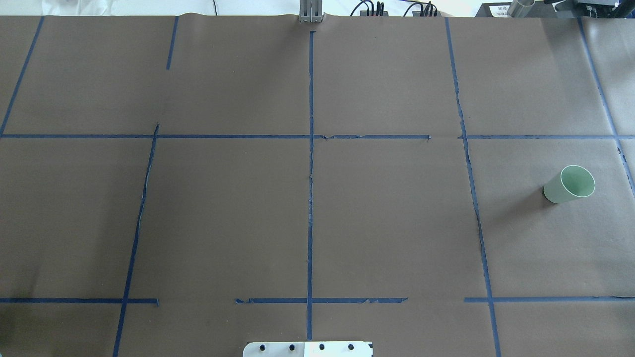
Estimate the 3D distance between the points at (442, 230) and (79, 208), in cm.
86.6
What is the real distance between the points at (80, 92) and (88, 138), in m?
0.15
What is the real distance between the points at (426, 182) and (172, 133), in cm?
66.4
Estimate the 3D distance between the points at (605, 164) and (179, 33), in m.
1.22
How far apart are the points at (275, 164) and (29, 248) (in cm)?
59.4
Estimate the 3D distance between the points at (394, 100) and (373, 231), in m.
0.37
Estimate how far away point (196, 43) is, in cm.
99.9
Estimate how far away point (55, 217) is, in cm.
82.0
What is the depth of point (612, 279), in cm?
78.5
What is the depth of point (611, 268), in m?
0.79
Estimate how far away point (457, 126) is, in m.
0.91
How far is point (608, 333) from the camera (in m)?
0.74
